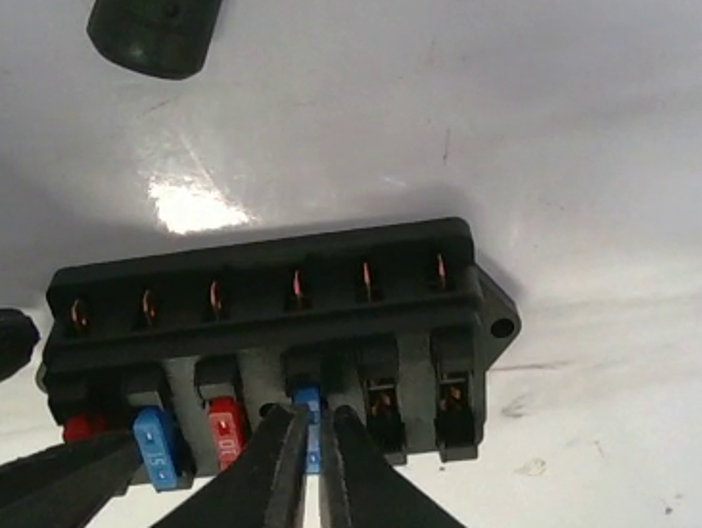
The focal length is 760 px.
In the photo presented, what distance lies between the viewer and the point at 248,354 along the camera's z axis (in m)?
0.15

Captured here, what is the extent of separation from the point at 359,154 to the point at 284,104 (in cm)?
1.9

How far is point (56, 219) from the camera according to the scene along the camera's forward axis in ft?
0.54

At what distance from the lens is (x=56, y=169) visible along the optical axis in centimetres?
15.8

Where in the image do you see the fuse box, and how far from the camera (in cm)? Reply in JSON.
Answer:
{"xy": [282, 315], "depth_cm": 15.4}

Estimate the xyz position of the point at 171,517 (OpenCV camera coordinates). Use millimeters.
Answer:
(-21, 29, 85)

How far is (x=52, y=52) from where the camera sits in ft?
0.48

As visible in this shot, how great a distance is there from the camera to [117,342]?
0.15 metres

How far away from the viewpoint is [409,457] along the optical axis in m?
0.21

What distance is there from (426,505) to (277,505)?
0.02 m

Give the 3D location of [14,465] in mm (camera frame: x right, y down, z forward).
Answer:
(-60, 36, 129)

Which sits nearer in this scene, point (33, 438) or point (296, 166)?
point (296, 166)

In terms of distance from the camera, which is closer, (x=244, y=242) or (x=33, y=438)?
(x=244, y=242)

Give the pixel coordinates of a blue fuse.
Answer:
(313, 406)

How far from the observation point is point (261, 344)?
0.15m

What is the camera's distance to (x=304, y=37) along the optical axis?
0.15m

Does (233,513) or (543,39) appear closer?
(233,513)

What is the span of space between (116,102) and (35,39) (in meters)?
0.02

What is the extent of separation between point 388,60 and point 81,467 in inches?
3.85
